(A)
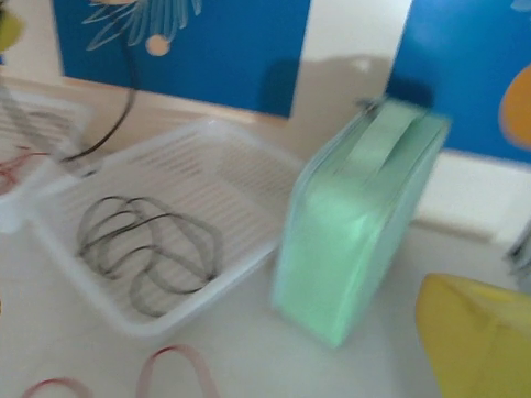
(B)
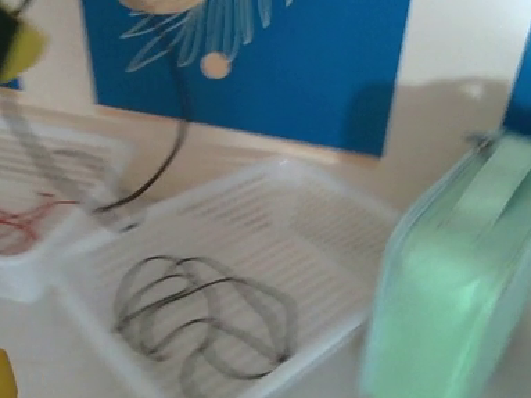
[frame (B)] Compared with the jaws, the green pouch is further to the right in the image.
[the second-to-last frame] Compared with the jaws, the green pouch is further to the right in the image.
